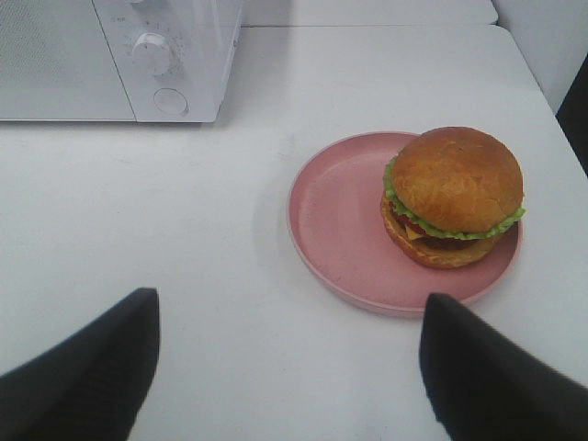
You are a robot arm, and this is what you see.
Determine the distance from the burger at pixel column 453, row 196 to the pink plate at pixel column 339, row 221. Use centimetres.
approx. 12.1 centimetres
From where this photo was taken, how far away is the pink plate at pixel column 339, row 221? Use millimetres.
approx. 432 millimetres
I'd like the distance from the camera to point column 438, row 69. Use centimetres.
approx. 59.6 centimetres
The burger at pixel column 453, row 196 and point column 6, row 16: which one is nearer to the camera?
the burger at pixel column 453, row 196
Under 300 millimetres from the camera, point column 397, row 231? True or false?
false
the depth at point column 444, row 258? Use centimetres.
approx. 37.7 centimetres
